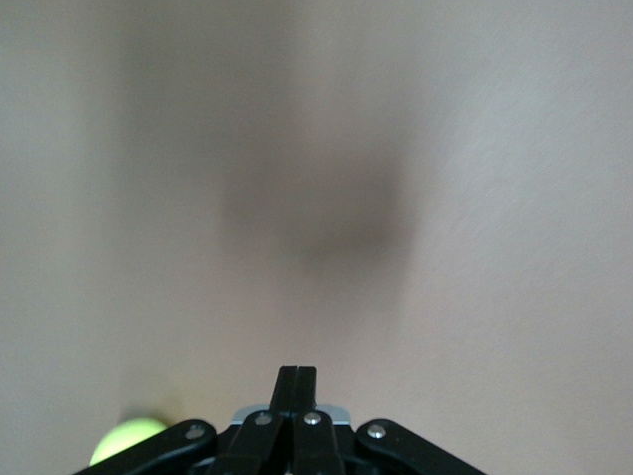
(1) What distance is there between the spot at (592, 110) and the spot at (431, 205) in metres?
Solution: 0.091 m
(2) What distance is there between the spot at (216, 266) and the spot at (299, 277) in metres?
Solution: 0.058 m
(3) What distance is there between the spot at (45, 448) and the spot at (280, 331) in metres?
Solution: 0.257 m
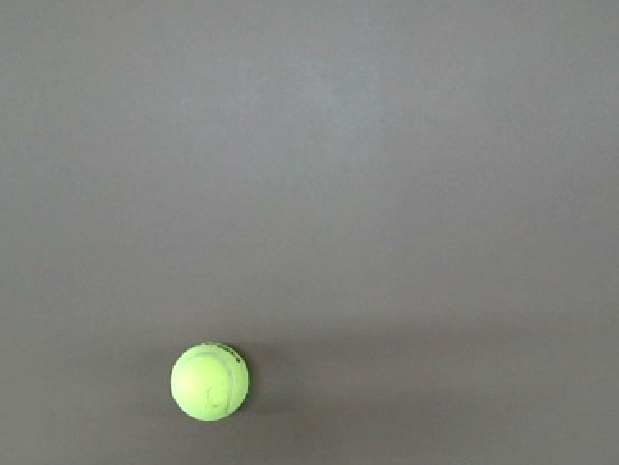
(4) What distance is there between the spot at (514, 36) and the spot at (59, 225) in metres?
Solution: 0.433 m
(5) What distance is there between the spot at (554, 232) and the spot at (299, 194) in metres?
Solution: 0.225 m
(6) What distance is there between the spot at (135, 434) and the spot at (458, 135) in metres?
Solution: 0.395 m
